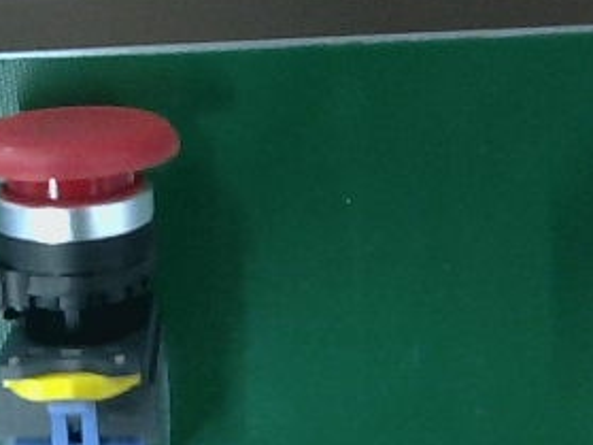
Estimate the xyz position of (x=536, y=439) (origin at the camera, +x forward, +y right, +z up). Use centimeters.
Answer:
(21.4, 4.9, -4.5)

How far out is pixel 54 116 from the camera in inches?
7.32

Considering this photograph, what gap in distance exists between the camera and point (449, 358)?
0.210m

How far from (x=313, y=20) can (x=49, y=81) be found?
0.302ft

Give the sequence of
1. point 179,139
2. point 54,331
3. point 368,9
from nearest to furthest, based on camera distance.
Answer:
point 54,331 → point 179,139 → point 368,9

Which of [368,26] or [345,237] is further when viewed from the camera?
[368,26]

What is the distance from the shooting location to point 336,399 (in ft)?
0.689

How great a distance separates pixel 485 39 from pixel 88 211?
8.5 centimetres

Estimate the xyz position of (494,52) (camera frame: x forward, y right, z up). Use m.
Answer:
(0.199, 0.038, 0.033)

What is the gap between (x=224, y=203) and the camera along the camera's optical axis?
201 mm

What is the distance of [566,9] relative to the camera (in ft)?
0.879

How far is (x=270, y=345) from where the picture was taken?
0.680 feet

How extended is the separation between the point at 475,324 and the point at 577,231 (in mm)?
28

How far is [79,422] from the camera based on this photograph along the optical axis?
0.179 metres

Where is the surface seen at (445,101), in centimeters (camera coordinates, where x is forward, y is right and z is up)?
(20.0, 2.9, 2.4)

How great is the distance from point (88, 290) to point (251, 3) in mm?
114

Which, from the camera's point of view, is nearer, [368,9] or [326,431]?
[326,431]

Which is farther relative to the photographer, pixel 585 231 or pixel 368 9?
pixel 368 9

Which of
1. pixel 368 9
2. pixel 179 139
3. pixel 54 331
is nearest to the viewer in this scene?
pixel 54 331

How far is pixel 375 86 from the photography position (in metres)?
0.198

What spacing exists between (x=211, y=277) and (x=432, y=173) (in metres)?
0.049

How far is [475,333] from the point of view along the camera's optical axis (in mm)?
209
